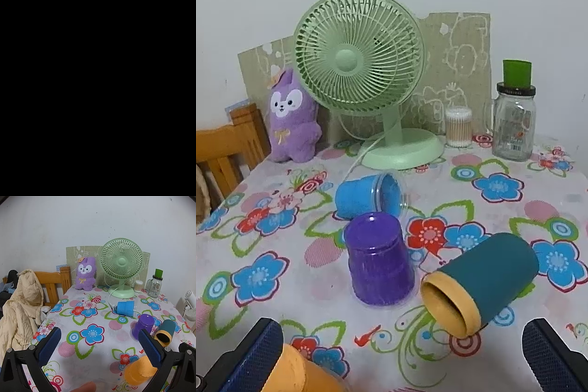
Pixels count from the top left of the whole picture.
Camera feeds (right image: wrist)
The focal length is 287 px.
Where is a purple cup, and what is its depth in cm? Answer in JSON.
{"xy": [378, 259], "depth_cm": 25.2}
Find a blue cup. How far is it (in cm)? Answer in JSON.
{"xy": [368, 196], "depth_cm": 34.9}
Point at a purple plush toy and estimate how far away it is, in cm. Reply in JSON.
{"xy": [291, 121], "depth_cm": 54.9}
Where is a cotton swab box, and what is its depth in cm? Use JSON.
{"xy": [459, 128], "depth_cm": 54.2}
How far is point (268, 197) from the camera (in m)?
0.498
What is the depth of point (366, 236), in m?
0.254
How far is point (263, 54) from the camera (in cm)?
53.4
